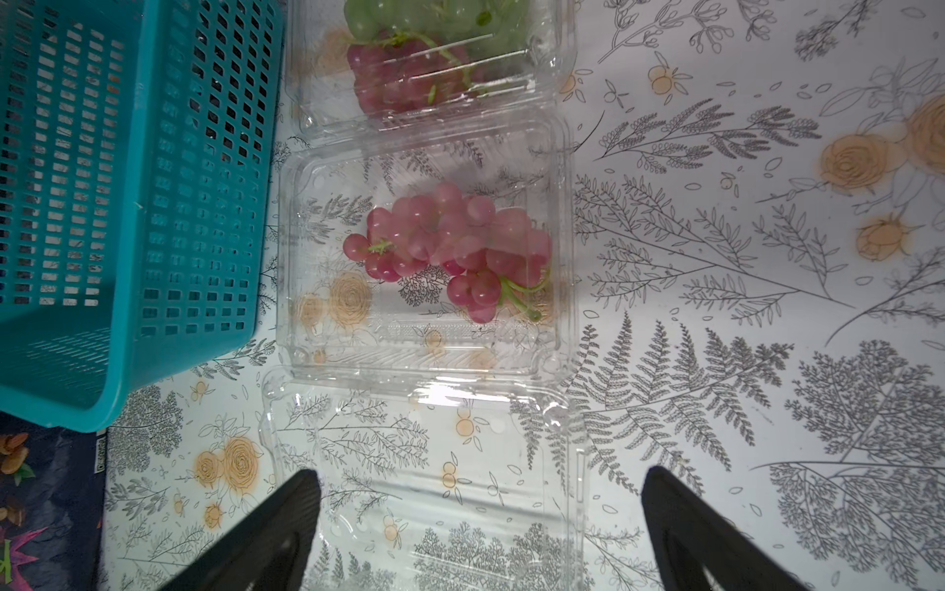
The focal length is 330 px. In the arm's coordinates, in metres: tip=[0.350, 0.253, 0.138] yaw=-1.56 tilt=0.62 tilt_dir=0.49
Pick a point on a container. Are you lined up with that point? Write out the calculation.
Container: pixel (139, 93)
Spot straight below the gripper: (540, 398)
Offset right in the picture ≈ -0.199 m
Offset up in the picture ≈ 0.159 m
Picture right, in the arm's axes = (cos(yaw), sin(yaw)) = (cos(-1.56), sin(-1.56)) = (0.011, -1.000)
Picture up, in the arm's axes = (-sin(yaw), cos(yaw)) = (1.000, 0.011)
Move = offset right × picture right + offset up × picture up = -0.199 × (0.011, -1.000) + 0.159 × (1.000, 0.011) = (0.157, 0.201) m
Goal = tip + move = (0.350, 0.253) + (0.157, 0.201) = (0.507, 0.454) m
Distance to move = √(0.157² + 0.201²) = 0.255 m
Lined up (within 0.02 m)? 0.255 ≥ 0.02, so no
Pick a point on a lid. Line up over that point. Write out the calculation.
Lid: pixel (382, 58)
Spot straight below the gripper: (540, 398)
Offset right in the picture ≈ -0.089 m
Offset up in the picture ≈ 0.198 m
Picture right, in the arm's axes = (cos(yaw), sin(yaw)) = (cos(-1.56), sin(-1.56)) = (0.011, -1.000)
Picture up, in the arm's axes = (-sin(yaw), cos(yaw)) = (1.000, 0.011)
Move = offset right × picture right + offset up × picture up = -0.089 × (0.011, -1.000) + 0.198 × (1.000, 0.011) = (0.197, 0.091) m
Goal = tip + move = (0.350, 0.253) + (0.197, 0.091) = (0.547, 0.344) m
Distance to move = √(0.197² + 0.091²) = 0.217 m
Lined up already (within 0.02 m)? 0.217 ≥ 0.02, so no
